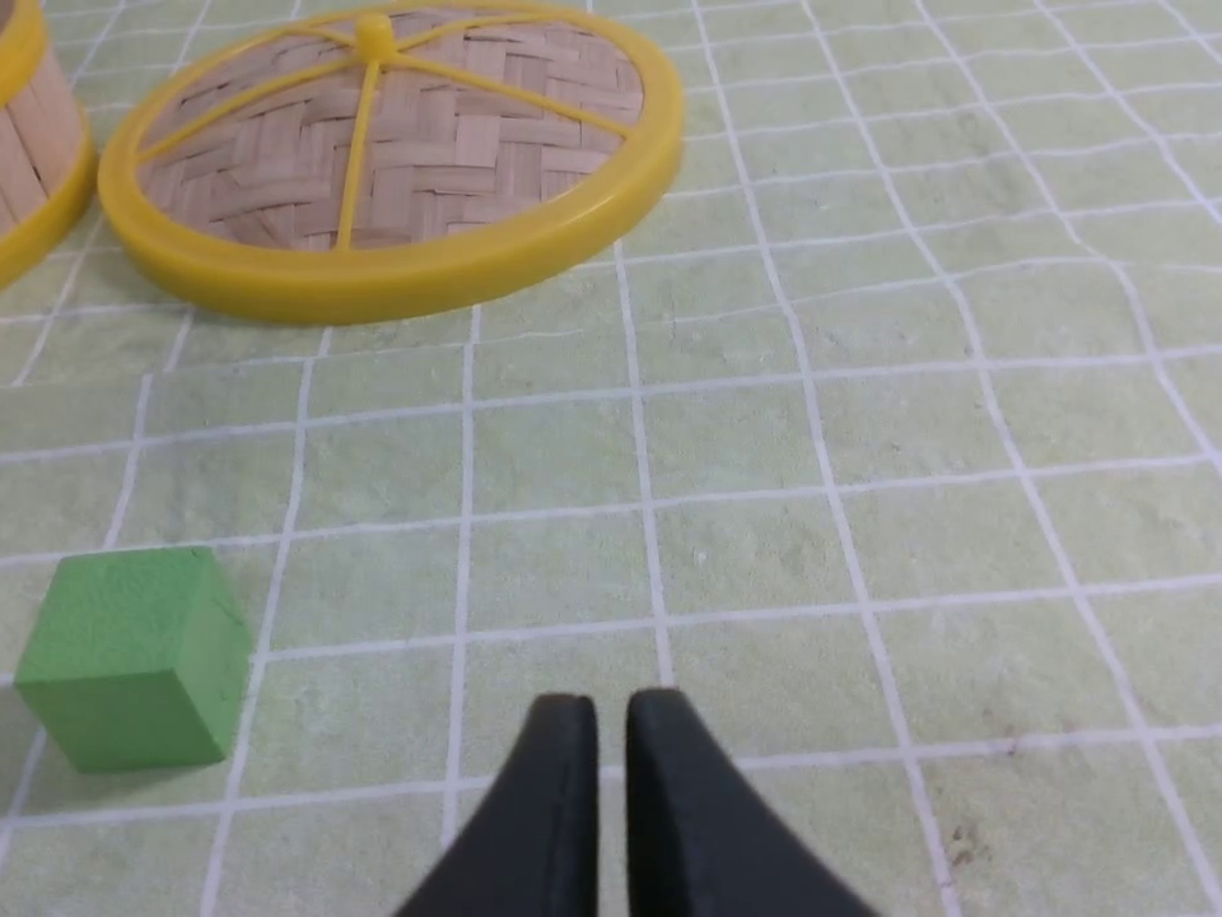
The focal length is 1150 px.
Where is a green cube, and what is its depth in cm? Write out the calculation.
Pixel: (130, 679)
Edge pixels: (18, 668), (250, 651)
Size in pixels = √((250 - 18)² + (668 - 651)²) = 233 px
Physical size ≈ 5.2 cm
Depth = focal length · physical size / size in pixels = 1150 · 5.2 / 233 = 25.7 cm
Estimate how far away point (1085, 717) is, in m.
0.25
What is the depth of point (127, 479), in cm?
33.8
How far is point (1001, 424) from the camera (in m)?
0.32
